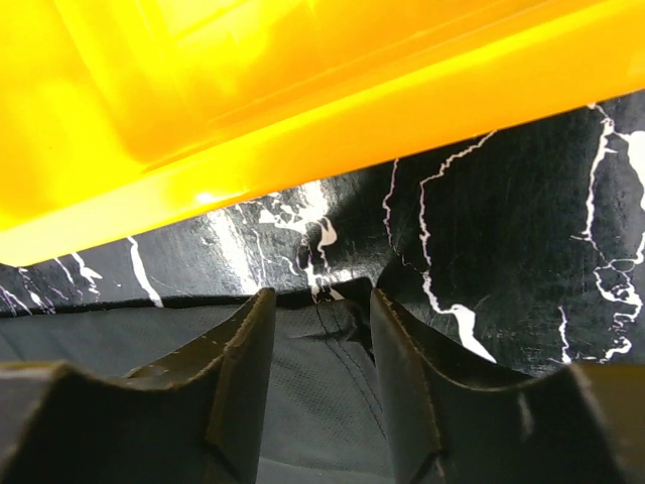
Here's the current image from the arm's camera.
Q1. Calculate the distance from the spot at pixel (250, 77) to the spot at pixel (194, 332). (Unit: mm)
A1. 125

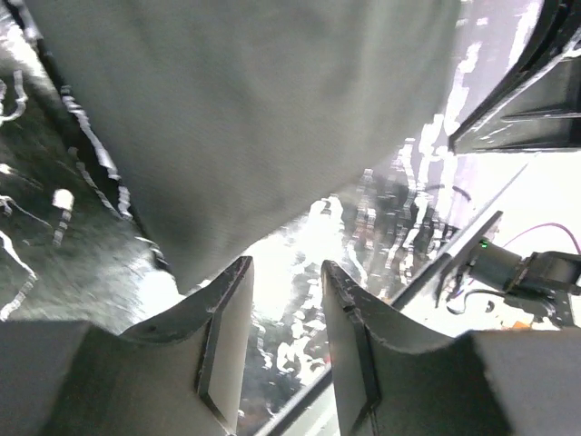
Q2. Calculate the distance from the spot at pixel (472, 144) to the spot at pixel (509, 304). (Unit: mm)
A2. 355

